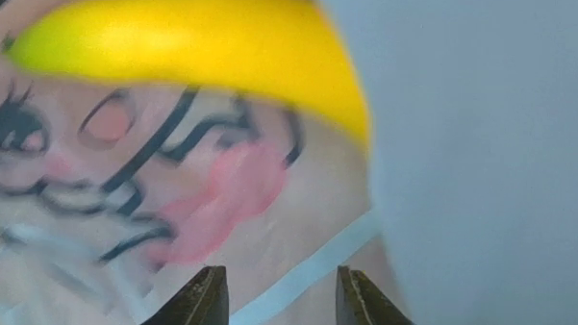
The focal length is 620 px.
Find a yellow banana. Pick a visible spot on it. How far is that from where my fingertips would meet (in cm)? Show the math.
Where the fingertips would meet: at (278, 285), depth ~ 14.9 cm
Yellow banana: at (193, 37), depth ~ 20.1 cm
Forward = object depth - fingertip depth = 20.1 - 14.9 = 5.2 cm
Right of the fingertips ~ -2.8 cm
Down from the fingertips ~ -7.5 cm
Distance = sqrt(forward**2 + right**2 + down**2) = sqrt(5.2**2 + (-2.8)**2 + (-7.5)**2) = 9.5 cm
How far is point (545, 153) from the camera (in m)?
0.235
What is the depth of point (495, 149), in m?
0.234
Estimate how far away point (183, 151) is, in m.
0.233
